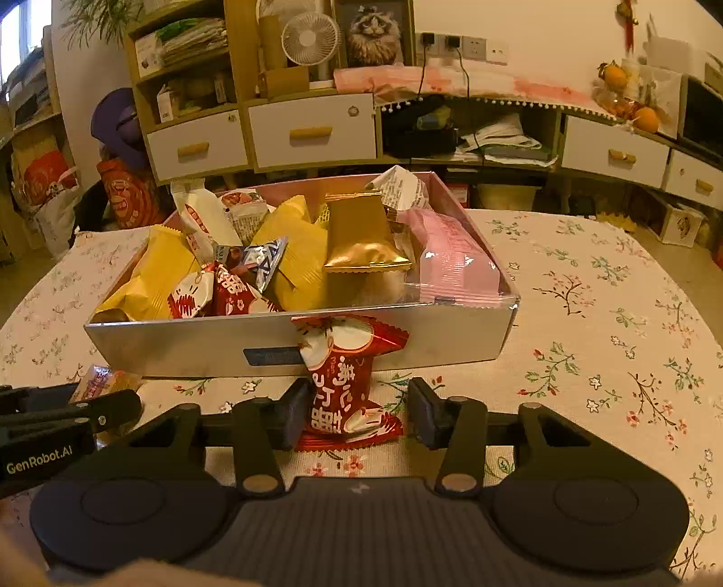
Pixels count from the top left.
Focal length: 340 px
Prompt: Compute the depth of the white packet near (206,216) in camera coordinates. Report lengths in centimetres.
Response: approximately 23.3 cm

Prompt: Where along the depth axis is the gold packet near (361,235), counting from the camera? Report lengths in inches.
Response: approximately 7.1 in

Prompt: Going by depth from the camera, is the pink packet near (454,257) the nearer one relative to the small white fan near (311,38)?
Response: yes

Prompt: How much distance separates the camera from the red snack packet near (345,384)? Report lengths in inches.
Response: approximately 5.5 in

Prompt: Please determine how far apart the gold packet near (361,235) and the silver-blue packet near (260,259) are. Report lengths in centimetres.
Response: approximately 6.5 cm

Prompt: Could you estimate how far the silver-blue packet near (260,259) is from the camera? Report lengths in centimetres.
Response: approximately 19.9 cm

